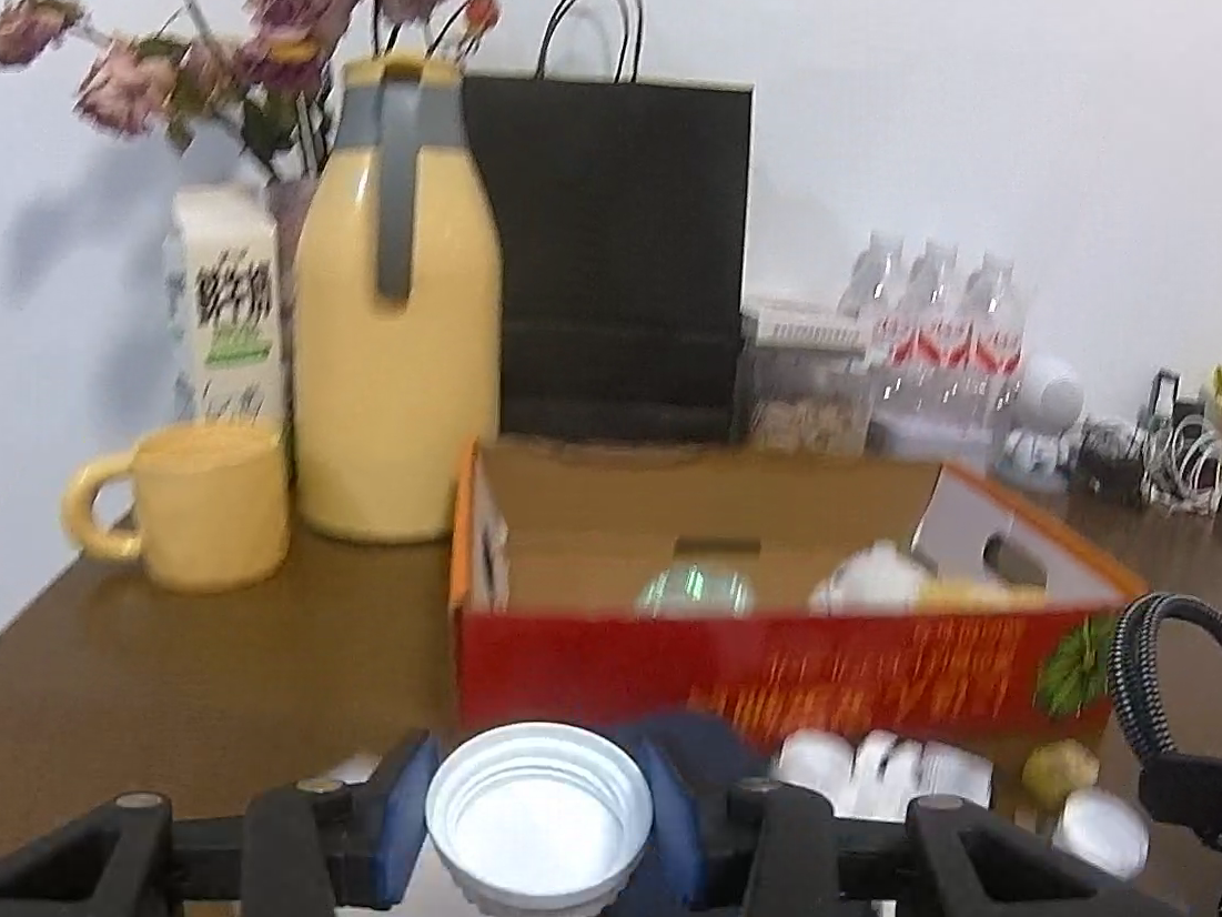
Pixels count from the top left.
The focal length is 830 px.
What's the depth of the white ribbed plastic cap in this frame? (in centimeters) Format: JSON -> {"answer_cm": 12.4}
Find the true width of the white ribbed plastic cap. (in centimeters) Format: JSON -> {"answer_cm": 3.4}
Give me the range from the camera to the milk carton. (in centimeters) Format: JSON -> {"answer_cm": 55.2}
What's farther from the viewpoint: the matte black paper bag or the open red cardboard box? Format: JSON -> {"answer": "matte black paper bag"}
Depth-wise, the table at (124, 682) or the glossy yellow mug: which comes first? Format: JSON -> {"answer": "table"}
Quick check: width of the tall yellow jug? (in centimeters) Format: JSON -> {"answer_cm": 13.0}
